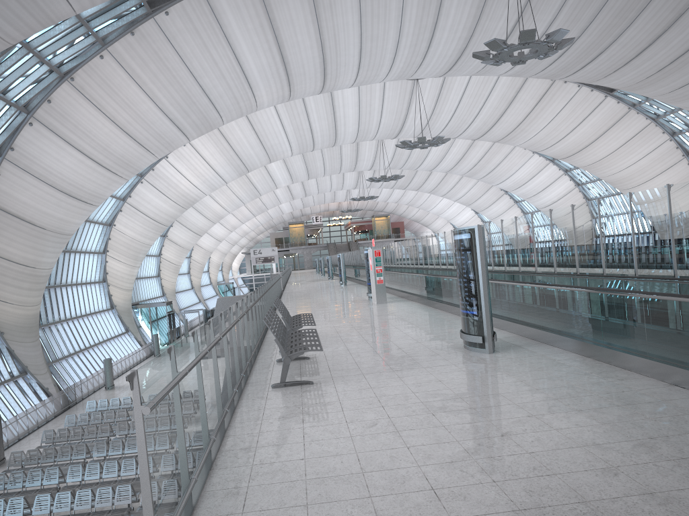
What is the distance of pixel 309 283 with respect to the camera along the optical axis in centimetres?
4267

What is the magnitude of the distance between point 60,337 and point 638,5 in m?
36.4

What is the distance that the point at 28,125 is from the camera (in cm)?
2580

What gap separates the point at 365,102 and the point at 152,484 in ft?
145

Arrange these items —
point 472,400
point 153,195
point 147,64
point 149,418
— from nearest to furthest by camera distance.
point 149,418 < point 472,400 < point 147,64 < point 153,195

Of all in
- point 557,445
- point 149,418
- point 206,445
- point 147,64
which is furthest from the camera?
point 147,64

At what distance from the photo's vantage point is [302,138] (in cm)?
4827

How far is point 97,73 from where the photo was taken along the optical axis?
83.8 ft

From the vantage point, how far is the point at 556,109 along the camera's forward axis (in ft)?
155

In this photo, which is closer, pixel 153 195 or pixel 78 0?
pixel 78 0

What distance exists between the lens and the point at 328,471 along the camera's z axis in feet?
14.5

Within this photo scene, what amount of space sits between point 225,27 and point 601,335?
23.3m

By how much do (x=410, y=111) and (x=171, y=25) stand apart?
2556 cm

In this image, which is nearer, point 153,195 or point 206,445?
point 206,445

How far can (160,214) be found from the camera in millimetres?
47903

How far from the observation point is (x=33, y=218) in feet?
95.0

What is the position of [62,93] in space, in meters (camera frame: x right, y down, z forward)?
(-12.05, -7.04, 25.53)

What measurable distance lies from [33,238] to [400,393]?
28.1 metres

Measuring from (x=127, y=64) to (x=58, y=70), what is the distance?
9.37 ft

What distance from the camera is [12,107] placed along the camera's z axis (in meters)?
24.4

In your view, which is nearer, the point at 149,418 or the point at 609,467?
the point at 149,418

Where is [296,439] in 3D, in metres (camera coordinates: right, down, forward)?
(-0.43, 1.62, 5.31)

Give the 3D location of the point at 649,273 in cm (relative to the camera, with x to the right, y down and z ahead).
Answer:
(461, 23, 902)
